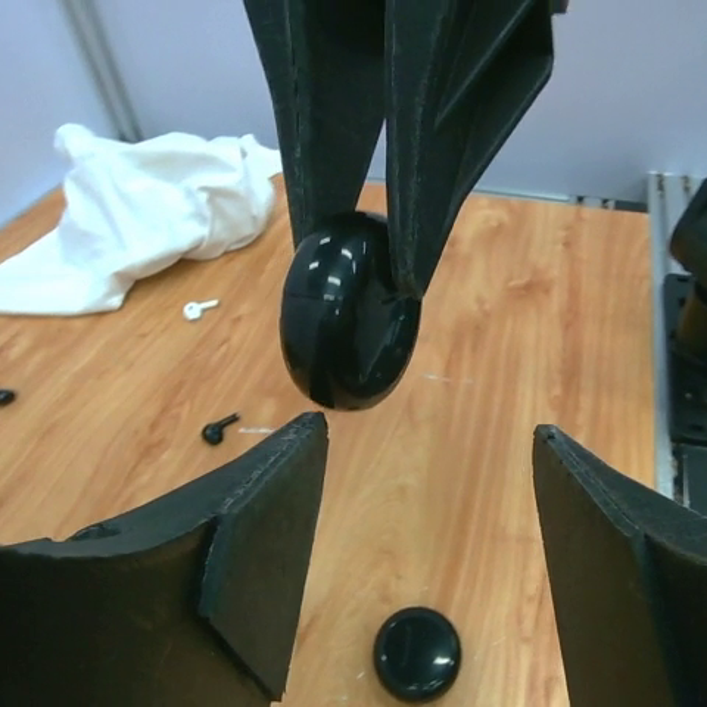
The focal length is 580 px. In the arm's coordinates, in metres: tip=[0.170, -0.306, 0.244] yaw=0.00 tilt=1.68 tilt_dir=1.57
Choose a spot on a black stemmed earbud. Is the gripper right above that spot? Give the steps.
Black stemmed earbud: at (220, 427)
Spot straight below the gripper: (443, 690)
Offset right in the picture ≈ -0.169 m
Offset up in the picture ≈ 0.179 m
Picture right, in the arm's axes = (cos(yaw), sin(yaw)) = (cos(0.00), sin(0.00)) = (1.000, 0.000)
Picture up, in the arm's axes = (-sin(yaw), cos(yaw)) = (0.000, 1.000)
Move = offset right × picture right + offset up × picture up = -0.169 × (1.000, 0.000) + 0.179 × (0.000, 1.000) = (-0.169, 0.179) m
Goal = tip + move = (0.170, -0.306) + (-0.169, 0.179) = (0.001, -0.127) m
Distance to move = √((-0.169)² + 0.179²) = 0.246 m
Lined up (within 0.02 m)? 0.246 ≥ 0.02, so no
